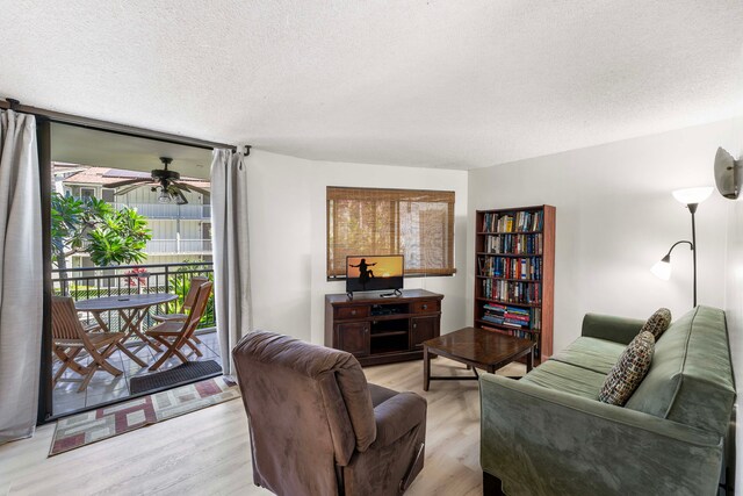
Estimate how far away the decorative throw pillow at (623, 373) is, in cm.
150.9
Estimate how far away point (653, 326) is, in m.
2.23
